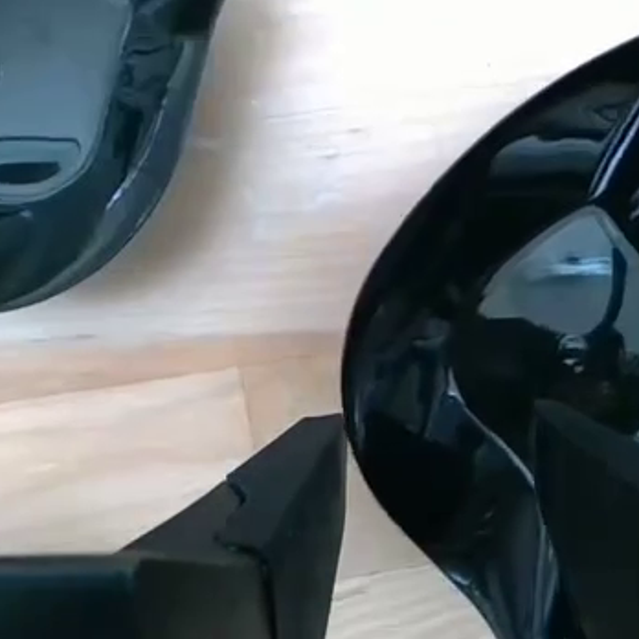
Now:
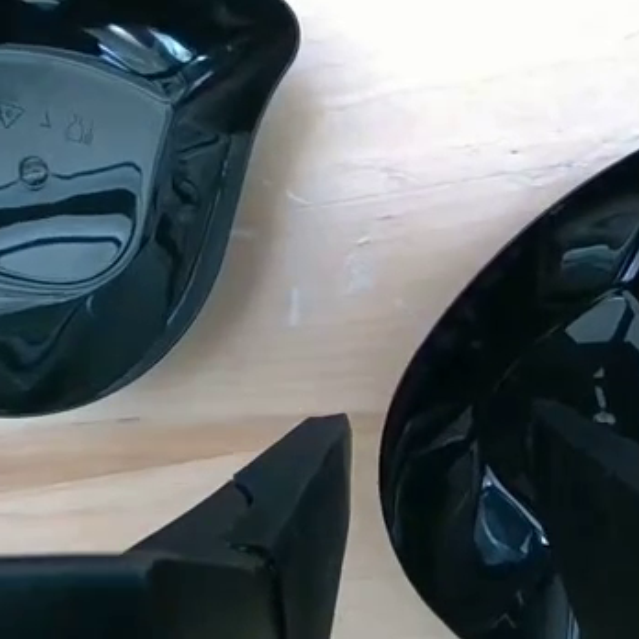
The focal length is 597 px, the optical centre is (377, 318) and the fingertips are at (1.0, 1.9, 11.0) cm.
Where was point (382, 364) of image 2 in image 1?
[345, 281]
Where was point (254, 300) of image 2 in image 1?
[214, 213]
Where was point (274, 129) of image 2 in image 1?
[237, 34]
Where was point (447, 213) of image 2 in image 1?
[415, 127]
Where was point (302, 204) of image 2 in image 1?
[265, 115]
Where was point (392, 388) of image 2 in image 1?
[351, 306]
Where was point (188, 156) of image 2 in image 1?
[137, 60]
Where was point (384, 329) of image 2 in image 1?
[349, 245]
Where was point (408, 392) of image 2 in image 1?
[367, 306]
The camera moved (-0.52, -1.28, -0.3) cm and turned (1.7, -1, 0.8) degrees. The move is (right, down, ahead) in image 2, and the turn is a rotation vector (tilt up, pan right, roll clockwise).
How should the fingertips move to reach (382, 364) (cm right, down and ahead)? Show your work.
Same point in image 1: (345, 281)
Lens distortion: small
Corrected for the turn = (345, 281) rotated by (-1.7, 1, -0.8) degrees = (355, 299)
Disparity in y = 299 - 364 = -65 px
Pixels from centre = 299 - 318 = -19 px
Depth = (focal length × move down - pixels from centre × move ahead) / disparity = (597 × (-1.28) - (-19) × (-0.3)) / (-65) = (-764.16 - 5.7) / (-65) = -769.86 / (-65) = 11.8 cm
Right of the camera = (x - centre x) × depth / focal length = (382 - 377) × 11.8 / 597 = 0.1 cm
Down from the camera = (y - centre y) × depth / focal length = (364 - 318) × 11.8 / 597 = 0.9 cm
From the fingertips = (right, down, depth) - fingertips = (0.1, 0.9, 11.8) - (1.0, 1.9, 11.0) = (-0.9, -1.0, 0.8) cm
Between the fingers? maybe
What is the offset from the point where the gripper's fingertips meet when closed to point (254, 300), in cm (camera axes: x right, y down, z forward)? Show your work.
Same point in image 1: (214, 213)
Lens distortion: small
Corrected for the turn = (214, 213) rotated by (-1.7, 1, -0.8) degrees = (225, 234)
Disparity in y = 234 - 300 = -66 px
Pixels from centre = 234 - 318 = -84 px
Depth = (focal length × move down - pixels from centre × move ahead) / disparity = (597 × (-1.28) - (-84) × (-0.3)) / (-66) = (-764.16 - 25.2) / (-66) = -789.36 / (-66) = 12.0 cm
Right of the camera = (x - centre x) × depth / focal length = (254 - 377) × 12.0 / 597 = -2.5 cm
Down from the camera = (y - centre y) × depth / focal length = (300 - 318) × 12.0 / 597 = -0.4 cm
From the fingertips = (right, down, depth) - fingertips = (-2.5, -0.4, 12.0) - (1.0, 1.9, 11.0) = (-3.5, -2.3, 1.0) cm
Between the fingers? no
